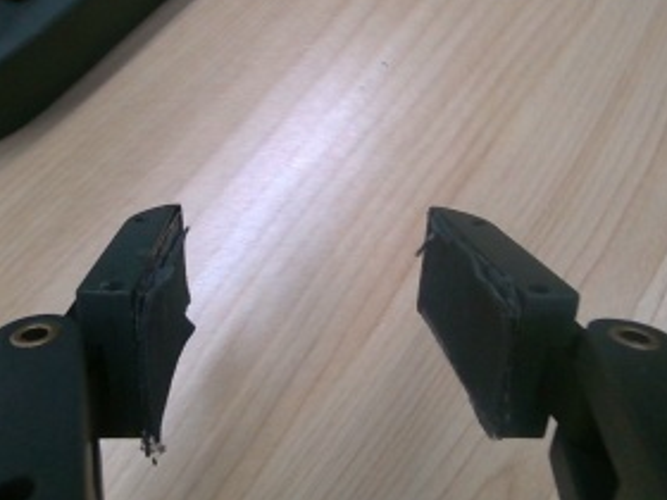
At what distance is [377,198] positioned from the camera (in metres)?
0.18

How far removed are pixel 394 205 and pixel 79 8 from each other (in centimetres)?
12.0

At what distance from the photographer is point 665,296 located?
0.18 meters

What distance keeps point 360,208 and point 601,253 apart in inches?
3.26

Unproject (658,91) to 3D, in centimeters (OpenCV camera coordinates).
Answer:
(12.2, -6.0, 21.2)

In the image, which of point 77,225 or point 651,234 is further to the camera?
point 651,234

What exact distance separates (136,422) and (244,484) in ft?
0.26

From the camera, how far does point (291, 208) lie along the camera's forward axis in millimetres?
174

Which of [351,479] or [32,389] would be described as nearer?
[32,389]

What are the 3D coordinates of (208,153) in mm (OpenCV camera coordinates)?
(-44, -33, 176)

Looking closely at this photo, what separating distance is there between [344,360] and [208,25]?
13.3 centimetres

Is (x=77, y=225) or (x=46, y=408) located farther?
(x=77, y=225)

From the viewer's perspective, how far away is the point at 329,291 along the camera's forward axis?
0.548 feet

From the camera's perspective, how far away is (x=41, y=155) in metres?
0.17

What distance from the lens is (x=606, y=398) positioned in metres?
0.07

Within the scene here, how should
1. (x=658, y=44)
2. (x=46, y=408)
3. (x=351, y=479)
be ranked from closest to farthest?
1. (x=46, y=408)
2. (x=351, y=479)
3. (x=658, y=44)

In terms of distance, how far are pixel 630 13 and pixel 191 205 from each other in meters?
0.19

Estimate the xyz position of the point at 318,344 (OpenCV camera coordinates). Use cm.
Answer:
(-0.5, 2.9, 16.1)

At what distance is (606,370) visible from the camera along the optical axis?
0.07m

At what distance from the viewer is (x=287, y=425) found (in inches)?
5.99

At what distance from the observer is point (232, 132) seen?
180 millimetres

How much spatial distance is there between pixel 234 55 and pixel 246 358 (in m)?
0.11

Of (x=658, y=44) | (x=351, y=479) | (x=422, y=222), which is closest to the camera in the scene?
(x=351, y=479)
